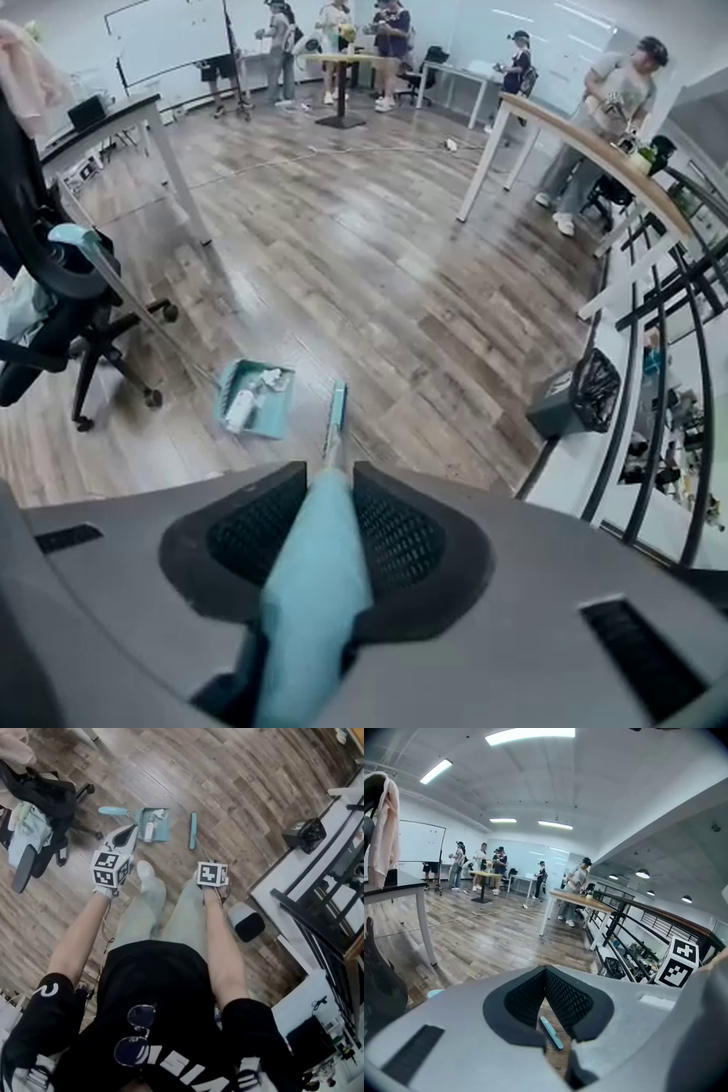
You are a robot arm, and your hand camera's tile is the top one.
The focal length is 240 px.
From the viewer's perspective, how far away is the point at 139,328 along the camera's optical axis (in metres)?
0.811

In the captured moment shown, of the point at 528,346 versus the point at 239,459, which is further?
the point at 528,346

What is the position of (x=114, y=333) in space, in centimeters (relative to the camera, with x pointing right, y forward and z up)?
(-98.7, 65.3, 10.5)

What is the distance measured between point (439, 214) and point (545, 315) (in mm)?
837

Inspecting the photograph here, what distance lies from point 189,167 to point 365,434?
2468 mm

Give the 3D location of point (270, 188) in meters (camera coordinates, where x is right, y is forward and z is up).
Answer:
(-0.585, 1.254, 1.146)

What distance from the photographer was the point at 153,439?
2.225 feet

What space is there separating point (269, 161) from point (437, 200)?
1.320 metres

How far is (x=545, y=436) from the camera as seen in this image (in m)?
0.873

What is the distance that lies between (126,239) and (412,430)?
6.559 ft

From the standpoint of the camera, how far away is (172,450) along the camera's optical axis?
682mm

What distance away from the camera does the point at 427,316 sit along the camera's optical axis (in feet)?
3.309

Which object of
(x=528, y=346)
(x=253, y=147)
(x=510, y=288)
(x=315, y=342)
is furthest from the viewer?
(x=253, y=147)

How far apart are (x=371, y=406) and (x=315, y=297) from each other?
1.650 feet

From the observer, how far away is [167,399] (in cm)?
73.7

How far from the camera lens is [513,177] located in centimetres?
148.9

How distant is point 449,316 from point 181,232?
153.6cm

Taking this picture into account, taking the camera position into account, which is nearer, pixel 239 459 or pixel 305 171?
pixel 239 459

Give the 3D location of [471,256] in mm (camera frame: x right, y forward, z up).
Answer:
(594, 1191, 571)

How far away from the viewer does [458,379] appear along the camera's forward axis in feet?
3.024

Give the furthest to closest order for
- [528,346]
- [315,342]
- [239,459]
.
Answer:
[528,346], [315,342], [239,459]

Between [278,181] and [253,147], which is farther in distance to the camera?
[253,147]

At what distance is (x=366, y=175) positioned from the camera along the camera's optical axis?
1403mm
